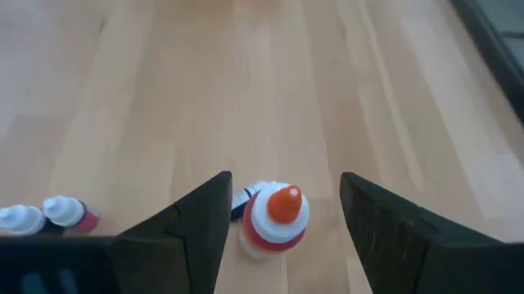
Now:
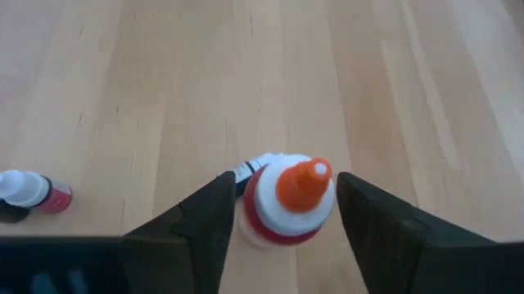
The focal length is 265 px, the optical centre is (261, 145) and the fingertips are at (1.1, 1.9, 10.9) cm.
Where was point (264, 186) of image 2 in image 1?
[258, 205]
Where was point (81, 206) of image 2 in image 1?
[105, 227]
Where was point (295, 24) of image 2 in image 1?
[285, 70]
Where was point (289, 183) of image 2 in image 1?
[276, 201]
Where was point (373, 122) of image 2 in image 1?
[351, 154]
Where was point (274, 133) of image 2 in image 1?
[267, 164]
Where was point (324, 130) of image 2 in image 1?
[309, 161]
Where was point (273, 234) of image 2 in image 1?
[266, 242]
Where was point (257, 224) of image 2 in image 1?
[253, 236]
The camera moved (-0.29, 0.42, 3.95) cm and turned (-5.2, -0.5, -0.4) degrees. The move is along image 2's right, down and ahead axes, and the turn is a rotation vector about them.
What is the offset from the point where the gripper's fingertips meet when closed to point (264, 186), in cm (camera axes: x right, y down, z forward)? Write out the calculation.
Match in image 1: (258, 205)
Lens distortion: small
With the camera's turn undone = (258, 205) rotated by (5.2, 0.5, 0.4) degrees = (260, 180)
Shift in y = 180 − 186 = -6 px, too small to triangulate
Depth by eye ≈ 9.1 cm
Right of the camera = (x − centre x) × depth ÷ focal length = (264 − 261) × 9.1 ÷ 265 = 0.1 cm
Down from the camera = (y − centre y) × depth ÷ focal length = (186 − 145) × 9.1 ÷ 265 = 1.4 cm
Offset = (right, down, depth) − fingertips = (0.1, 1.4, 9.1) − (1.1, 1.9, 10.9) = (-1.0, -0.5, -1.8) cm
Between the fingers? maybe
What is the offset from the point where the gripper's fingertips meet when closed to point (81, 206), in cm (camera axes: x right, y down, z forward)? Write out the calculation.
Match in image 1: (105, 227)
Lens distortion: small
With the camera's turn undone = (105, 227) rotated by (5.2, 0.5, 0.4) degrees = (111, 200)
Shift in x = 111 − 81 = 30 px
Pixels from centre = 111 − 261 = -150 px
Depth = (focal length × move right − pixels from centre × move ahead) ÷ shift = (265 × (-0.29) − (-150) × 3.95) ÷ 30 = (-76.85 − (-592.5)) ÷ 30 = 515.65 ÷ 30 = 17.2 cm
Right of the camera ≈ -11.9 cm
Down from the camera ≈ 4.0 cm
Offset = (right, down, depth) − fingertips = (-11.9, 4.0, 17.2) − (1.1, 1.9, 10.9) = (-13.0, 2.1, 6.3) cm
Between the fingers? no
